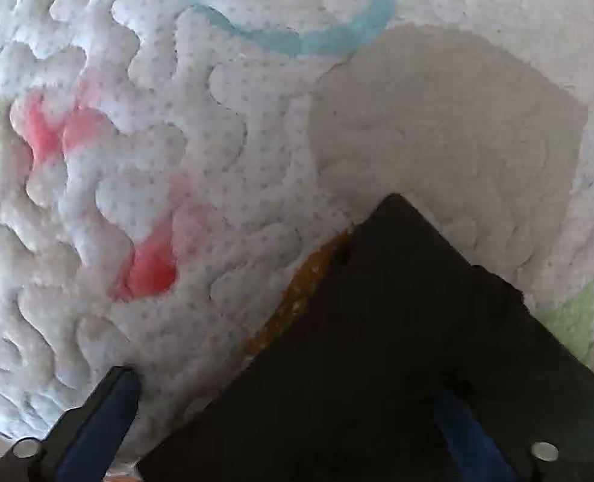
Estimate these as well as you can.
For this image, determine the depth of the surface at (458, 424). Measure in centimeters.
Approximately 8.4 cm.
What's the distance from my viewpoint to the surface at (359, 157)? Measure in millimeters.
Approximately 106 mm.
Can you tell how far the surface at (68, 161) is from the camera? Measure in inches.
Approximately 3.5 in.
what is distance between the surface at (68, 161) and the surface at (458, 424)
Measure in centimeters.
Approximately 13.0 cm.
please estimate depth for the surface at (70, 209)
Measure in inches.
Approximately 3.6 in.
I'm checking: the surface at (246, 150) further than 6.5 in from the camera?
Nope.
